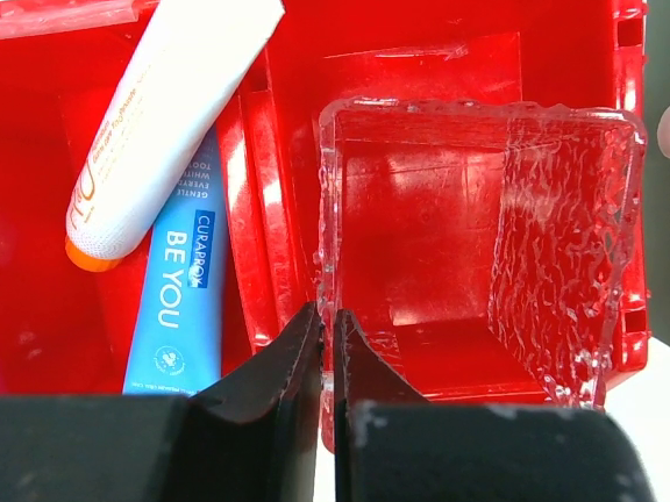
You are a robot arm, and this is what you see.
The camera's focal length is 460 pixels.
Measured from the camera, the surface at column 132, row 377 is 20.0cm away.
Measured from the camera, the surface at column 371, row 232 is 21.5cm away.
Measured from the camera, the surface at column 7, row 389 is 17.4cm away.
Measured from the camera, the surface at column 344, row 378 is 8.6cm away.
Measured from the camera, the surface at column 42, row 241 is 20.4cm away.
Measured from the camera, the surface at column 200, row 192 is 19.1cm away.
